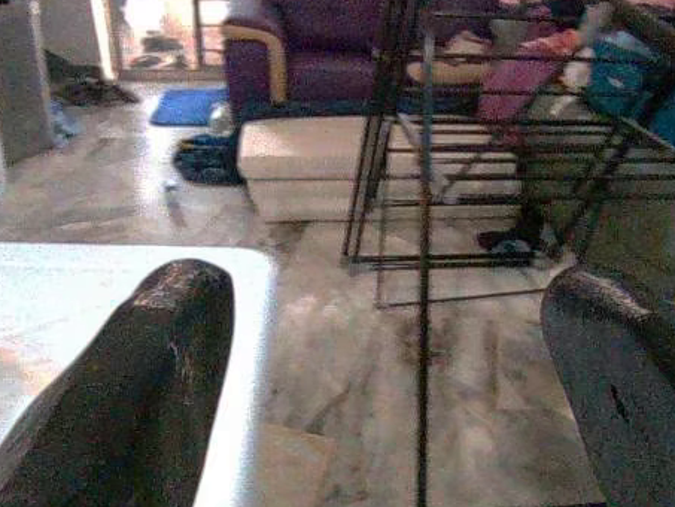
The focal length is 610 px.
How far does pixel <230, 324> sit from pixel <347, 373>?
A. 74.9 inches
B. 46.7 inches
B
Which object has the greater depth, pixel <347, 373> or pixel <230, 324>?
A. pixel <347, 373>
B. pixel <230, 324>
A
What's the depth of pixel <251, 443> in this frame?
A. 7.2 inches
B. 10.4 inches
C. 3.5 inches
D. 5.0 inches
B
